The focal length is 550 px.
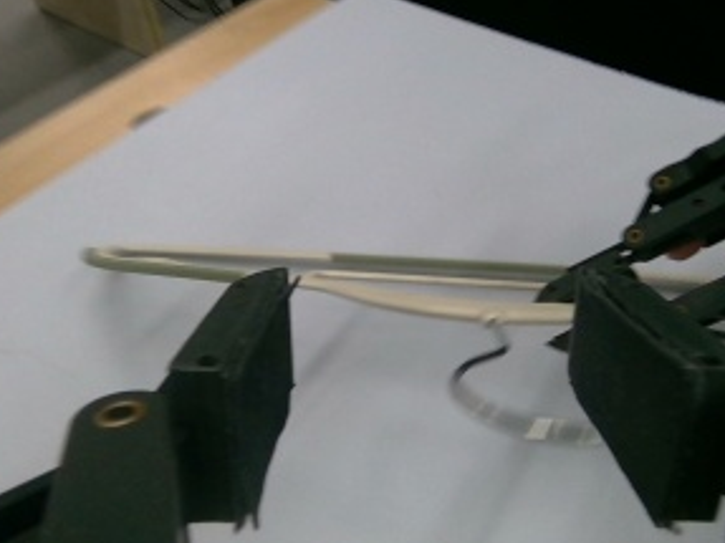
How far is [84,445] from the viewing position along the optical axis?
0.207ft

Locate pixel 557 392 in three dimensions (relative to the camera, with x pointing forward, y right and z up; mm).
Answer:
(269, 97, -60)

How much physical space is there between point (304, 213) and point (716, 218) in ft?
0.740

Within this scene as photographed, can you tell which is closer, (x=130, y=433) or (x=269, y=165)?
(x=130, y=433)

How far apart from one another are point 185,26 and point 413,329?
162.4 cm

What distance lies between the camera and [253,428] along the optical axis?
0.256 feet

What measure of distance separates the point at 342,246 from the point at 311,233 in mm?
22

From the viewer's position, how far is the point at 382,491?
0.792ft

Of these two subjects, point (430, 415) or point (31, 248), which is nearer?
point (430, 415)

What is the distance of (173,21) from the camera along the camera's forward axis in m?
1.641

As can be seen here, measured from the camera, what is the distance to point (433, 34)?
0.484 m

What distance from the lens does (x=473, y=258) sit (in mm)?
301

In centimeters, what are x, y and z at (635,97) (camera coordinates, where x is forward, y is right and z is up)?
(42.0, 21.2, 13.6)

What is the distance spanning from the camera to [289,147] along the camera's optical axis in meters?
0.389

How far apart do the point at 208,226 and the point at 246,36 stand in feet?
0.870

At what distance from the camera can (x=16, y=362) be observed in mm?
287

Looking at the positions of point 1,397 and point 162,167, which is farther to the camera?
point 162,167
